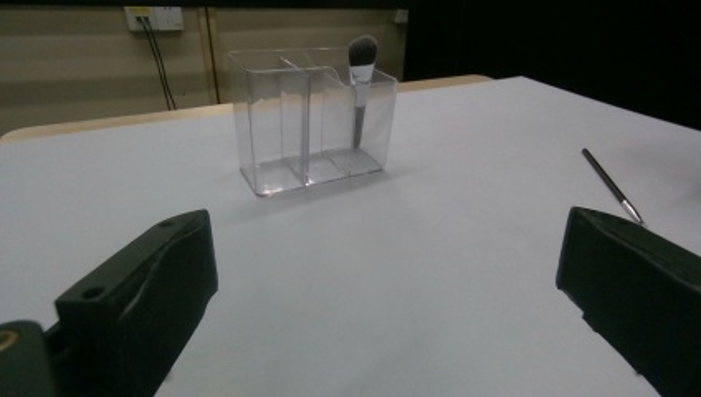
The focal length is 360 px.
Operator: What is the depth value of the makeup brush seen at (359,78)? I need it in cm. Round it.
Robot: 28 cm
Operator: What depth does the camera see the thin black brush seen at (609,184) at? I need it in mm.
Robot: 352 mm
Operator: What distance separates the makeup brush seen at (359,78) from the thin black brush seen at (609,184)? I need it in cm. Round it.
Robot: 27 cm
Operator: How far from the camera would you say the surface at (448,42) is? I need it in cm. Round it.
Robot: 146 cm
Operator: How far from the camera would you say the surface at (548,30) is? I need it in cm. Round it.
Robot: 115 cm
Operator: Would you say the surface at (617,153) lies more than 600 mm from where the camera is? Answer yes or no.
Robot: No
